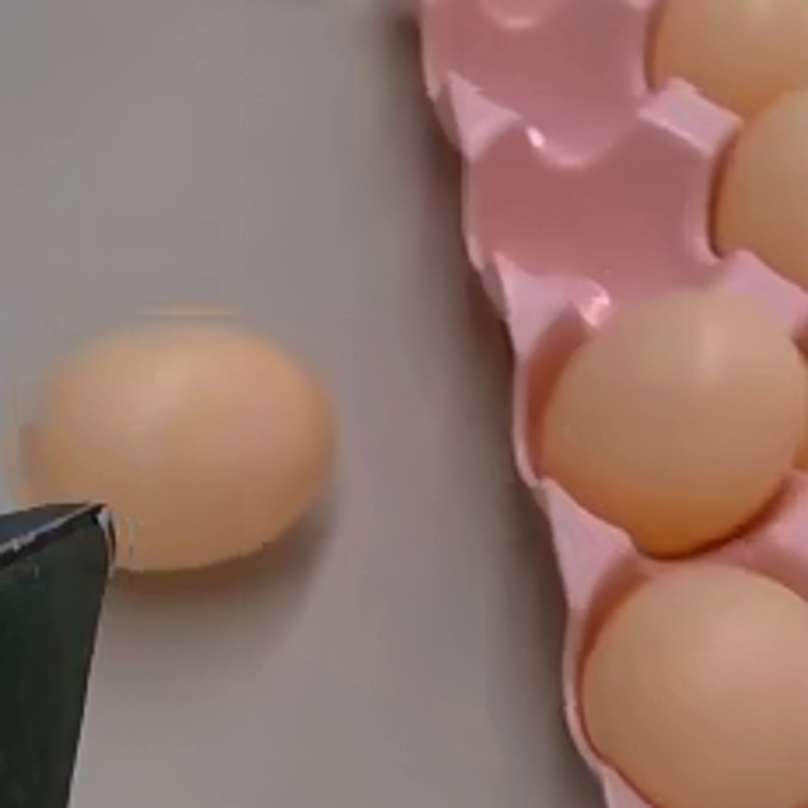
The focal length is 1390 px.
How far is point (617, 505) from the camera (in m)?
0.221
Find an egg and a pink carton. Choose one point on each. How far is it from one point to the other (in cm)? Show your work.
Egg: at (180, 428), depth ~ 20.5 cm
Pink carton: at (592, 166), depth ~ 27.1 cm
Gap across the image ~ 8.7 cm
Depth gap = 27.1 - 20.5 = 6.6 cm
Distance = sqrt(gap across the image**2 + depth gap**2) = sqrt(8.7**2 + 6.6**2) = 10.9 cm
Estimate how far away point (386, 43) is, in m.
0.321
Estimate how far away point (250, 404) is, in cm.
21.1
